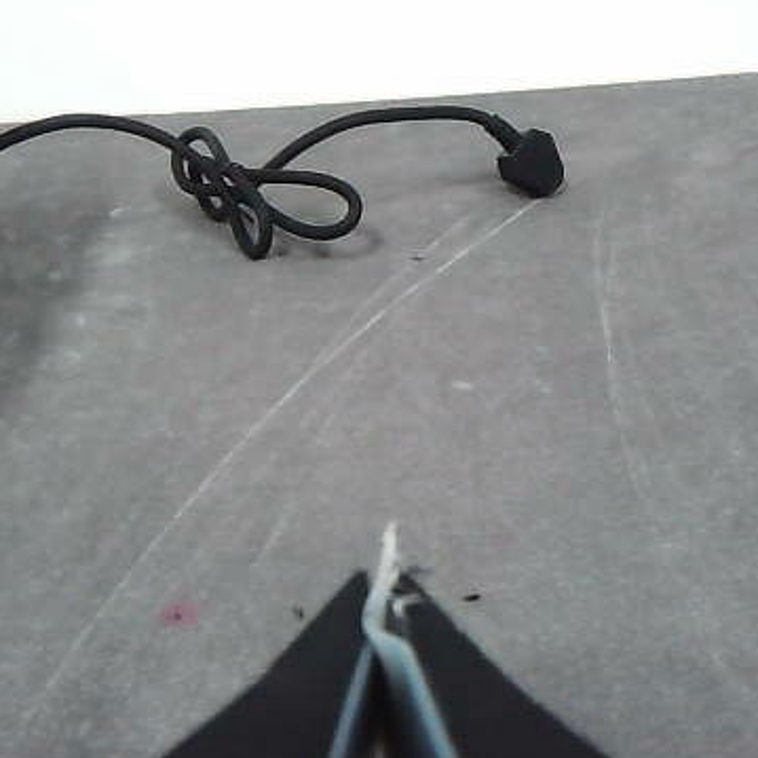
Find the true width of the plug located at (533, 165). 3.2 cm.
